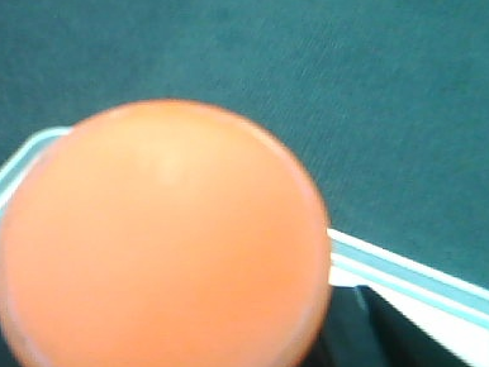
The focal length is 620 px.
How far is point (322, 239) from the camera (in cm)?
7.9
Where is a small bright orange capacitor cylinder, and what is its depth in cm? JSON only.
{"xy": [162, 292], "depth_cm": 7.4}
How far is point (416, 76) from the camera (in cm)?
34.6
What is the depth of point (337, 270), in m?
0.26
